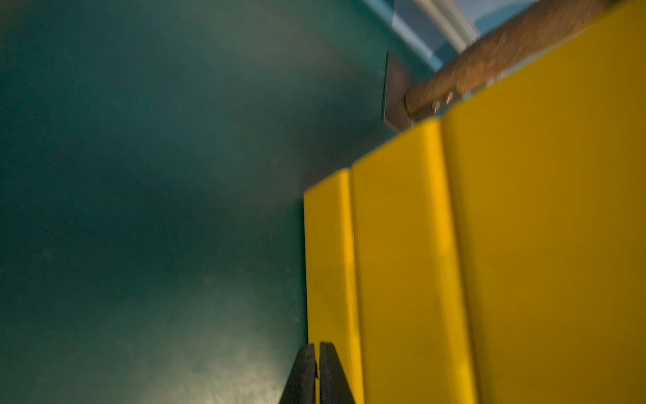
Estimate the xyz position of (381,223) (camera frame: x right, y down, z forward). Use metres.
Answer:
(0.041, 0.009, 0.148)

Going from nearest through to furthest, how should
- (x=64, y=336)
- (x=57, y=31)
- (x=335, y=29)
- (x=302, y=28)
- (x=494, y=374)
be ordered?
(x=494, y=374) < (x=64, y=336) < (x=57, y=31) < (x=302, y=28) < (x=335, y=29)

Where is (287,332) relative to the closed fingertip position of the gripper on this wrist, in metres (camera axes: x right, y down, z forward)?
(-0.029, 0.056, 0.113)

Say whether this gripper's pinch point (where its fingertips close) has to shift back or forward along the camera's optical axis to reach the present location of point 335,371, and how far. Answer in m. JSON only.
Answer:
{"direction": "back", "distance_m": 0.026}

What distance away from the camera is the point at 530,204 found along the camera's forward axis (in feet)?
0.291

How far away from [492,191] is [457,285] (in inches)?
1.79

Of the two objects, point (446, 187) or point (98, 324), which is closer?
point (446, 187)

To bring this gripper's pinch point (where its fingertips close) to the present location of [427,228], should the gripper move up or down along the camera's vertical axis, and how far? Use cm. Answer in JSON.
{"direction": "up", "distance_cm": 4.1}

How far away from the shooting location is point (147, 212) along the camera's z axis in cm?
16.5

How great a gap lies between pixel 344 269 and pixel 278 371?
0.110 m

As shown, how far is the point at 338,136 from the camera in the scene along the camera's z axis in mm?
286

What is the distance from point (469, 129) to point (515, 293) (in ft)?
0.236

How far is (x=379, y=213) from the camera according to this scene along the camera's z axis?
0.490ft

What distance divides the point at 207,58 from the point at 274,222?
0.155m

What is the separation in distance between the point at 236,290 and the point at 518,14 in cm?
42.1

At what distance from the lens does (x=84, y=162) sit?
15.0cm

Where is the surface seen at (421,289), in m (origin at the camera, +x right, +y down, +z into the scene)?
(0.055, 0.041, 0.123)

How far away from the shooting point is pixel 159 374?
6.05 inches

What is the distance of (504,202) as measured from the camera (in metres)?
0.097

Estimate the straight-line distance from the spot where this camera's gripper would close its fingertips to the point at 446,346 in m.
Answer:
0.066

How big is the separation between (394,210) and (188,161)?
0.165m

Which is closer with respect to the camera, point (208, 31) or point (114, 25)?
point (114, 25)

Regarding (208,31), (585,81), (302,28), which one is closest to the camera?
(585,81)

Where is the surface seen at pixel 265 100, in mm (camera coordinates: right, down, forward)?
(-56, -106, 236)

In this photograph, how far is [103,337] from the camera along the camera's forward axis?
142 millimetres

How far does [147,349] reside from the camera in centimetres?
15.2

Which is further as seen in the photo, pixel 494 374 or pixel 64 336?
pixel 64 336
